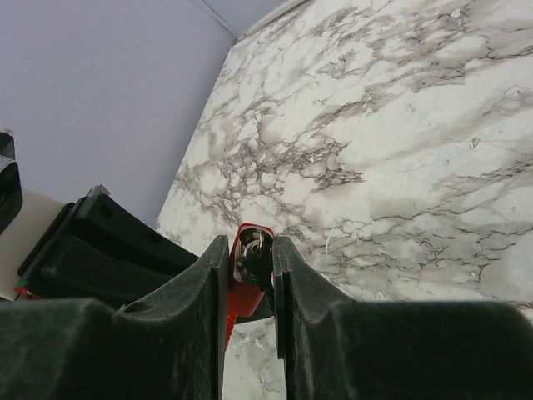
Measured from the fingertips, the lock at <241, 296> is 3 centimeters away.
